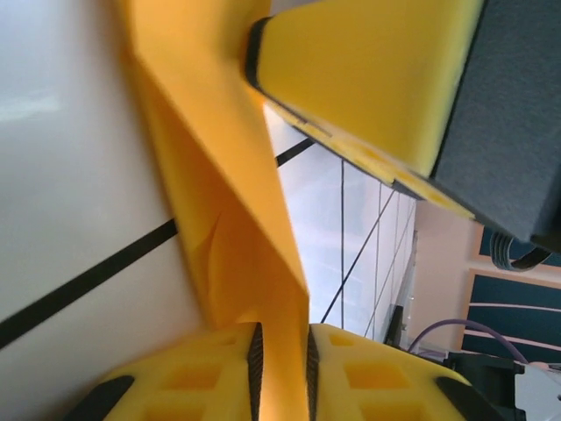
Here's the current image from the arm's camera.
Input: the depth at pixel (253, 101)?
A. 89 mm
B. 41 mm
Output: A. 89 mm
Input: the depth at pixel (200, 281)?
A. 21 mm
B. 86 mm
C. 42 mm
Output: B. 86 mm
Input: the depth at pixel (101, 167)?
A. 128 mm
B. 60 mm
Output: B. 60 mm
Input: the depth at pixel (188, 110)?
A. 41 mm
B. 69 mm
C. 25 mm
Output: B. 69 mm
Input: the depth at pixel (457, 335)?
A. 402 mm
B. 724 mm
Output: B. 724 mm
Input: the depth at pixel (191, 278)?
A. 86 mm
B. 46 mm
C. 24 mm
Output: A. 86 mm
